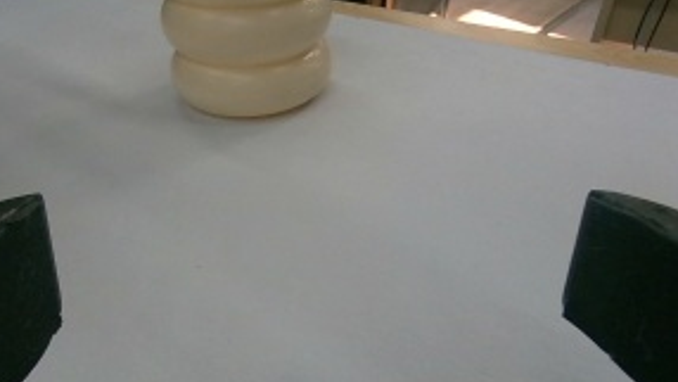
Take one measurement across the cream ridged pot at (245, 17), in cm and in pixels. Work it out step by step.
Actual size ~ 9.2 cm
Edge pixels: (164, 26), (325, 26)
Size in the image = 325 - 164 = 161 px
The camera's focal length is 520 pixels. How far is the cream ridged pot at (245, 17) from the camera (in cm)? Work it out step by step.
Depth = focal length * actual size / size in the image = 520 * 9.2 / 161 = 29.7 cm
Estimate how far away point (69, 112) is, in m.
0.336
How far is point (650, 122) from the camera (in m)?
0.282
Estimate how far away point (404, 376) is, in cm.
16.4
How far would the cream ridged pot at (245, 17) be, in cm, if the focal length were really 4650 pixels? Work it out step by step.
Depth = focal length * actual size / size in the image = 4650 * 9.2 / 161 = 265.7 cm
